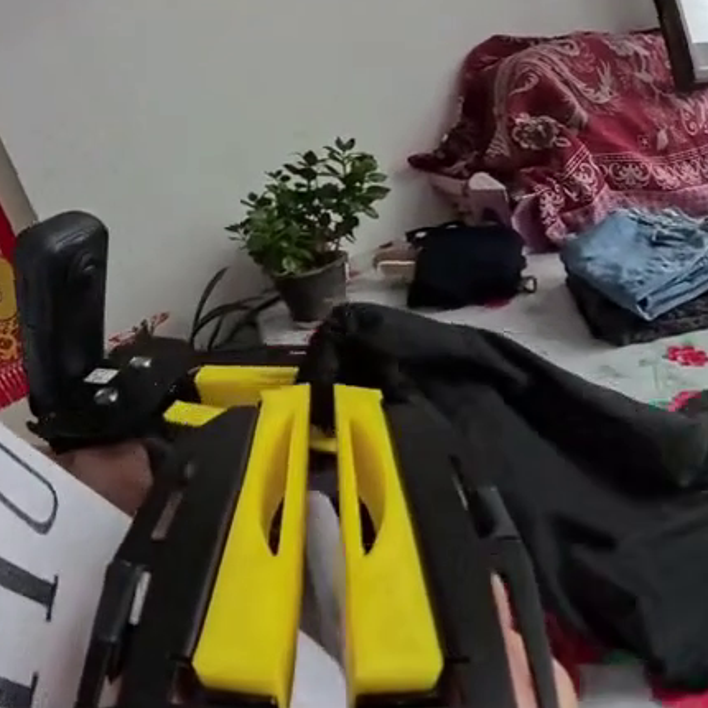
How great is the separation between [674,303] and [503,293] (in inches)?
18.08

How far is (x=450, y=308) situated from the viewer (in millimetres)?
1260

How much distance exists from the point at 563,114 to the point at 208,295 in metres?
1.370

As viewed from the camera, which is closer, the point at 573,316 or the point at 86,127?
the point at 573,316

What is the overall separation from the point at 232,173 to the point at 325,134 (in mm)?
367

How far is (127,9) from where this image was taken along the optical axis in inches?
50.53

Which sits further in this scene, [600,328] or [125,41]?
[125,41]

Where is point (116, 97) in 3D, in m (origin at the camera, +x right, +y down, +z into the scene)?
(-0.812, -0.937, 1.388)

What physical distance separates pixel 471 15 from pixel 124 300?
1.748 m

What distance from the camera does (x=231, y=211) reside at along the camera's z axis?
161.5 centimetres

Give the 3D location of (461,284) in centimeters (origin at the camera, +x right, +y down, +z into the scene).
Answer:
(29.0, -18.8, 123.3)

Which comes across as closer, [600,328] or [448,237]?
[600,328]

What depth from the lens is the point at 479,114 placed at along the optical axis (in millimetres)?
1604

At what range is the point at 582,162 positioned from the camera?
132.6cm

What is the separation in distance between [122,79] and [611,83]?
169.7cm

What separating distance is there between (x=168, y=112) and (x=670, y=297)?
1603 millimetres

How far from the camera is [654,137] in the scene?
4.441ft

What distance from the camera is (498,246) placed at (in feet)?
4.225

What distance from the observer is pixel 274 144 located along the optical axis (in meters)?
1.586

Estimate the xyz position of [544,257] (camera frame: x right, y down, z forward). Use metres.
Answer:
(0.596, -0.304, 1.392)

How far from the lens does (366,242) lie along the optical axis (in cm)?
180.3
